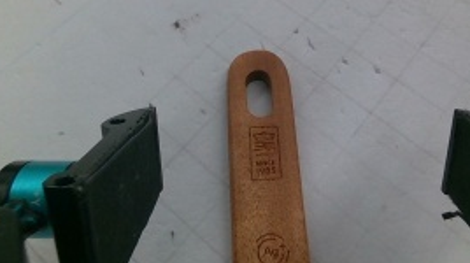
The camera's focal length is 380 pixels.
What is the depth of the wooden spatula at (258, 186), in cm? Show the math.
Physical size ≈ 2.4 cm
Edge pixels: (230, 188), (300, 185)
Apparent size = sqrt((300 - 230)^2 + (188 - 185)^2) = 70 px
Depth = focal length * physical size / apparent size = 380 * 2.4 / 70 = 13.0 cm
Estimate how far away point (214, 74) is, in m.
0.159
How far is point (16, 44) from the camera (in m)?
0.162
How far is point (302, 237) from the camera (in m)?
0.125
